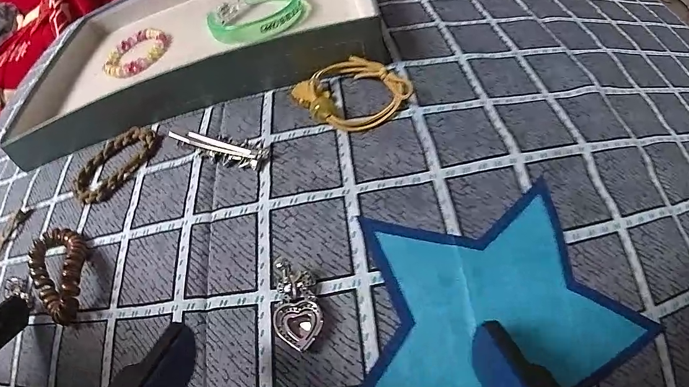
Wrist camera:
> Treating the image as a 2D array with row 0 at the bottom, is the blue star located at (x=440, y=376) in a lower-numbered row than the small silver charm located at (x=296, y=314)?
yes
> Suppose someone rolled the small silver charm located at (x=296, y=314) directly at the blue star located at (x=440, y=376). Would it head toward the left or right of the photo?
right
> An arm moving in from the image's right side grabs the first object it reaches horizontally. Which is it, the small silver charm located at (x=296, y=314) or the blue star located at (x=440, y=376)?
the blue star
